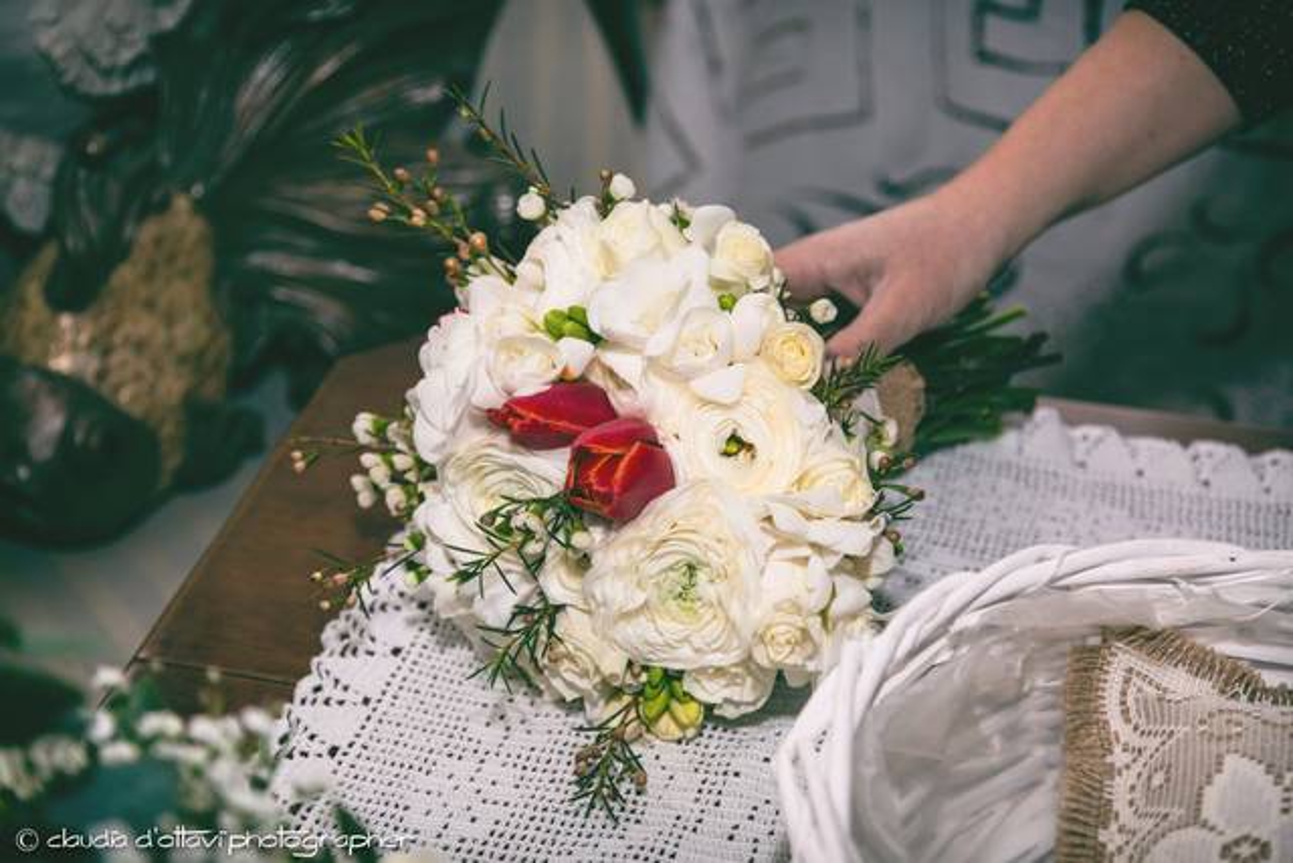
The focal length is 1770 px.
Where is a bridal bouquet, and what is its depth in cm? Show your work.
Position in the image: (633, 459)
Endpoints: (433, 150), (766, 696)
Apparent size = sqrt((766 - 433)**2 + (696 - 150)**2) = 640 px
Real size ~ 29.0 cm
Depth = focal length * real size / apparent size = 1770 * 29.0 / 640 = 80.2 cm
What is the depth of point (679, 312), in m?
0.795
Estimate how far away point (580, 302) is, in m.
0.813
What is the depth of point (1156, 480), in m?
1.014
